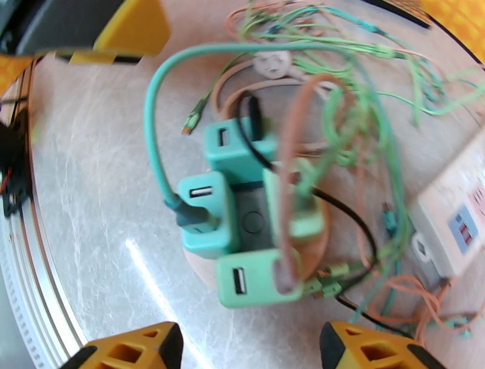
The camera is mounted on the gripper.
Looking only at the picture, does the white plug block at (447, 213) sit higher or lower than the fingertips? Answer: In the picture, the white plug block at (447, 213) appears higher than the fingertips.
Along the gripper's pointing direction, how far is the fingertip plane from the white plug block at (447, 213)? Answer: 7.7 centimetres along the approach axis.
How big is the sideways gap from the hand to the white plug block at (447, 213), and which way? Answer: 15.7 centimetres right, roughly.
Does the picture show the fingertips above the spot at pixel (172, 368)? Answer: Yes.
